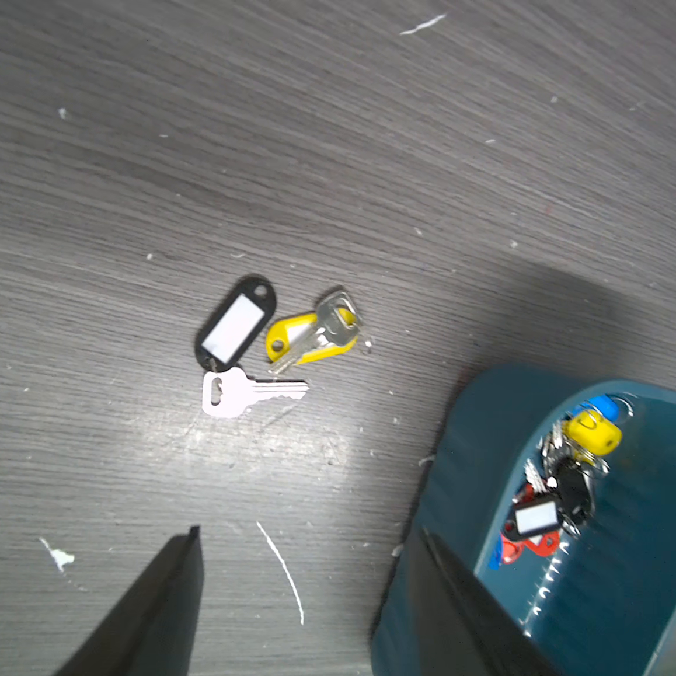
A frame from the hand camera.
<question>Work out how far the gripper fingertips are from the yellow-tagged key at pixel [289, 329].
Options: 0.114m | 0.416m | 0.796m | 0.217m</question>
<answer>0.114m</answer>
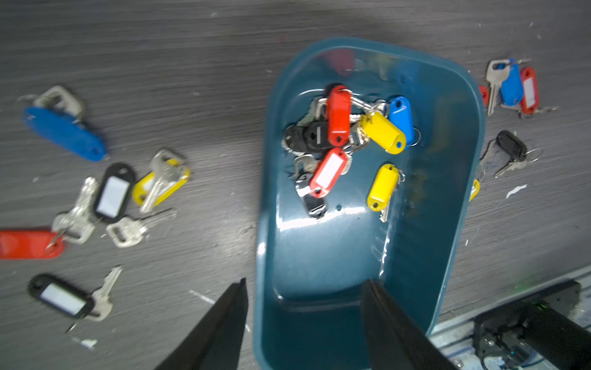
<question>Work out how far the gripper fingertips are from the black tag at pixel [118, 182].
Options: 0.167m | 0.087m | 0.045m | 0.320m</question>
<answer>0.167m</answer>
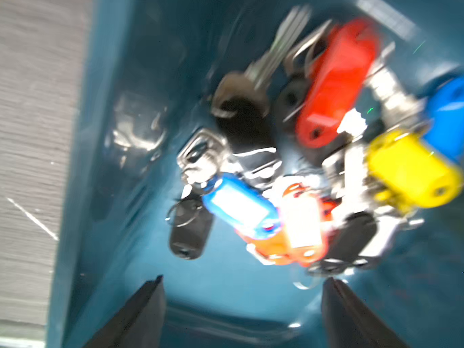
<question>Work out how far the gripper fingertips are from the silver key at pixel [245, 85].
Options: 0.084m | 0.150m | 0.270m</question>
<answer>0.084m</answer>
